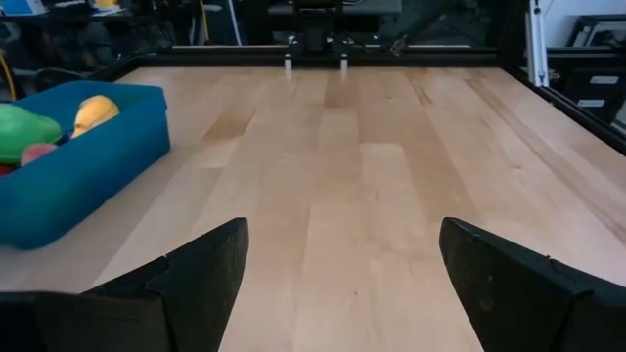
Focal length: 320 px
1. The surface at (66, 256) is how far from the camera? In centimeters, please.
23.3
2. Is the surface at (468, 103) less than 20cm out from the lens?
nope
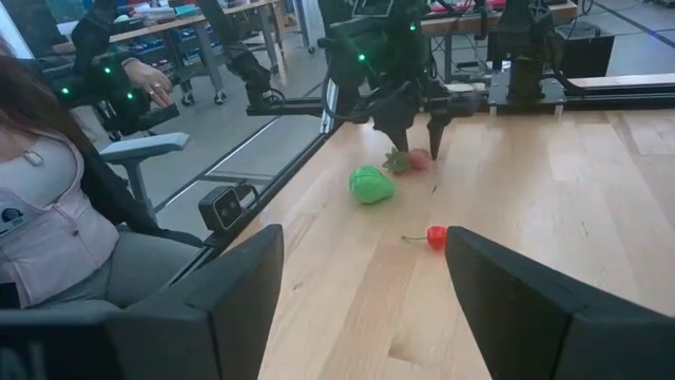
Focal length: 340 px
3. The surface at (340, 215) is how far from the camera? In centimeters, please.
45.6
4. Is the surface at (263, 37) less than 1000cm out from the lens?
yep
